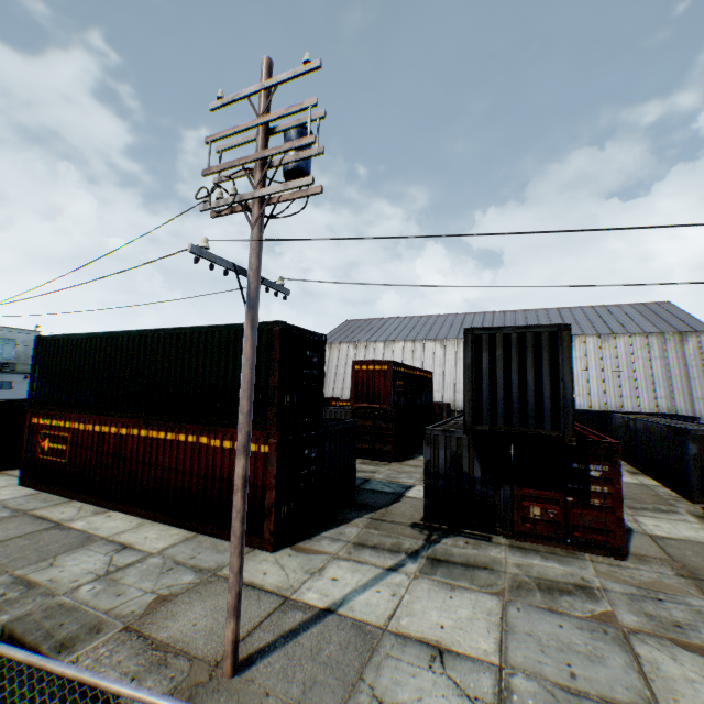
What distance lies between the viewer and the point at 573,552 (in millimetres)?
9508

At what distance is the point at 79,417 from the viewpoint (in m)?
12.9

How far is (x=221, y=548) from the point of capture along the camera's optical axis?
30.0 feet

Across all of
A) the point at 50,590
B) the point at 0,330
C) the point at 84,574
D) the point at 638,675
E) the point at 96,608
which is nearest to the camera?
the point at 638,675

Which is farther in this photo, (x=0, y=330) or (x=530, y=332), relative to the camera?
(x=0, y=330)

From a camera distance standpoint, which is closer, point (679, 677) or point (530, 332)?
point (679, 677)

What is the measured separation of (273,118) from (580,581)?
1142 cm

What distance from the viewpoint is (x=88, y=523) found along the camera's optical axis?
34.4 ft

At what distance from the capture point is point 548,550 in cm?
959

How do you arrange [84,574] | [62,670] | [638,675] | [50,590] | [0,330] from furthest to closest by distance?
[0,330] > [84,574] > [50,590] > [638,675] > [62,670]

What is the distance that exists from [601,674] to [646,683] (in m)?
0.59

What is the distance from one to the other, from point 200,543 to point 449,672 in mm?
6811

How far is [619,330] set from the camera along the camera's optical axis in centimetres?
4075

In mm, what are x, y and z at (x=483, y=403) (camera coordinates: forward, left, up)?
(9492, -3545, -1379)

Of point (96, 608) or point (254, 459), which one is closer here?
point (96, 608)

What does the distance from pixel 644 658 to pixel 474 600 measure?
2683 millimetres

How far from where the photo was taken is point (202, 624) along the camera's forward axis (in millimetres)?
6215

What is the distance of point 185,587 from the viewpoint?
7309mm

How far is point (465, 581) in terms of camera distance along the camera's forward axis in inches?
311

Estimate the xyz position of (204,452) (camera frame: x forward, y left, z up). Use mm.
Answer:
(10289, 4325, -2942)

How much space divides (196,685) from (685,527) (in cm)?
1488

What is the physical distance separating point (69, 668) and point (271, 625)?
174 inches

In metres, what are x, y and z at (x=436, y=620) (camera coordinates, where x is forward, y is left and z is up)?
(6.50, -1.55, -4.97)
